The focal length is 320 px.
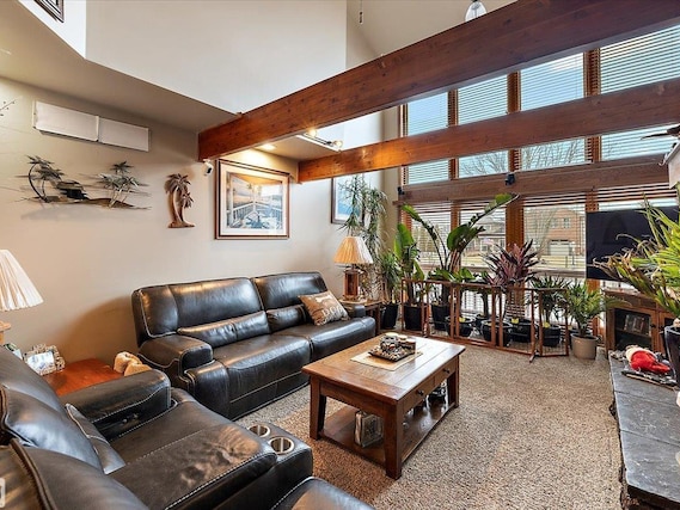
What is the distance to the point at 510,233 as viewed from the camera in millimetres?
5082

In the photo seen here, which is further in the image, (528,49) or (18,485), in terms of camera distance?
(528,49)

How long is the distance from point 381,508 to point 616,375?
1.42 meters

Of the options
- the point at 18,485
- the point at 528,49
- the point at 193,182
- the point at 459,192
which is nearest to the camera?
the point at 18,485

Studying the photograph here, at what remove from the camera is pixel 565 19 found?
1.54m

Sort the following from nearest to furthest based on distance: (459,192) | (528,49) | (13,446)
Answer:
(13,446)
(528,49)
(459,192)

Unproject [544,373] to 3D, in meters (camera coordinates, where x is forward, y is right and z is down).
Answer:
(3.46, 2.16, 1.25)

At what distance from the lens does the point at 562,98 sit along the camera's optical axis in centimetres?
484

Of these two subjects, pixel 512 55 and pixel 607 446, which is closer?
pixel 512 55

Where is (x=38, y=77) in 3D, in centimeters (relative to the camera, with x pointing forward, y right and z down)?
(221, -209, -124)

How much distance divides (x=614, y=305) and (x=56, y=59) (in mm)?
5467

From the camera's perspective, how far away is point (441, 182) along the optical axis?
568 centimetres

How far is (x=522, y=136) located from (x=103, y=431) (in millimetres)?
3796

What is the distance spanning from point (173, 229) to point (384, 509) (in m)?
2.93

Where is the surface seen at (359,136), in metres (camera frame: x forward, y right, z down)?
(5.75, 0.34, -2.11)

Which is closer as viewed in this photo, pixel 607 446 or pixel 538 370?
pixel 607 446

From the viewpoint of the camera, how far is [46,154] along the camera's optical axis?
241cm

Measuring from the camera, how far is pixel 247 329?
10.3 ft

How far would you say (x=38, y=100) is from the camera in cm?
236

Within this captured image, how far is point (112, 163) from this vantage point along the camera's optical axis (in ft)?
9.09

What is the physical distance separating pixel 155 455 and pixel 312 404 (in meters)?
1.31

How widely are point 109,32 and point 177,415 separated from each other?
2403 millimetres

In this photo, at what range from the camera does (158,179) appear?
10.2ft
